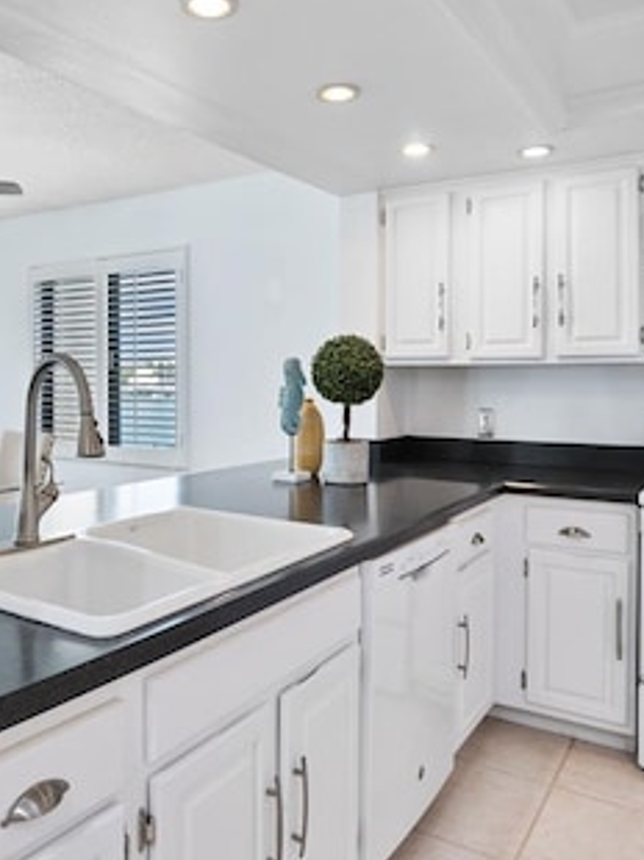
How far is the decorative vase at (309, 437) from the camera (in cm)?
274.4
